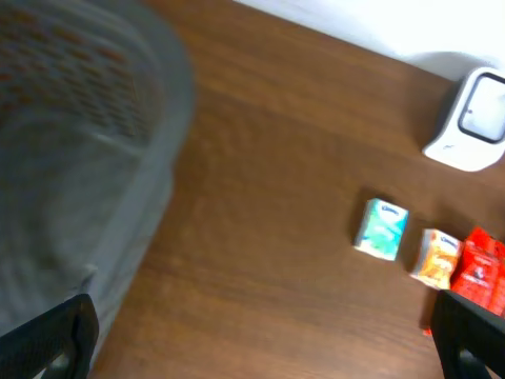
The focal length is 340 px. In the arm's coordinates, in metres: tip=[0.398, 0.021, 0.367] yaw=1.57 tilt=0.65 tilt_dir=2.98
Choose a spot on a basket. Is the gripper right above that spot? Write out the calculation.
Basket: at (61, 100)
Going straight down, the gripper lands at: (231, 265)
Error right in the image ≈ -0.214 m
Error up in the image ≈ 0.196 m
Image right, in the arm's axes = (cos(yaw), sin(yaw)) = (cos(1.57), sin(1.57)) = (0.001, 1.000)
Image up, in the arm's axes = (-sin(yaw), cos(yaw)) = (-1.000, 0.001)
Move = error right · image right + error up · image up = -0.214 · (0.001, 1.000) + 0.196 · (-1.000, 0.001) = (-0.196, -0.214) m
New position = tip + move = (0.398, 0.021) + (-0.196, -0.214) = (0.202, -0.193) m
Length of the move = √((-0.196)² + (-0.214)²) = 0.290 m
Lined up (within 0.02 m)? 0.290 ≥ 0.02, so no
